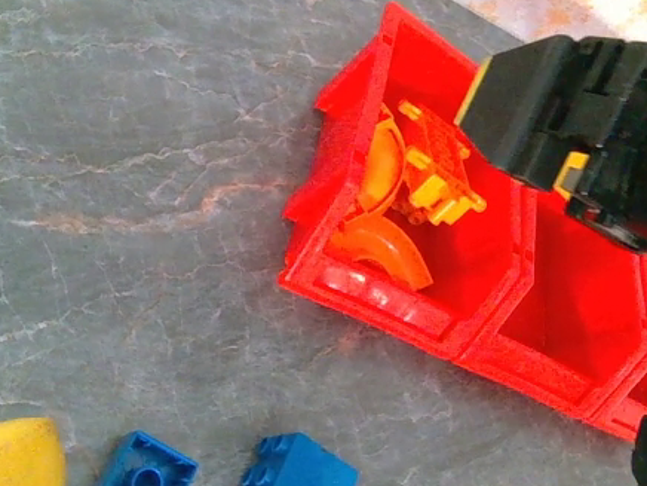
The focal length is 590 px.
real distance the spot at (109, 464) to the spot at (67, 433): 2 cm
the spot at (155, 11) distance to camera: 35 cm
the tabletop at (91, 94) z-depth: 31 cm
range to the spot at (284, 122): 38 cm
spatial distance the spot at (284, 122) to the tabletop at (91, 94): 12 cm
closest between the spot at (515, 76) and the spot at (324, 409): The spot at (515, 76)
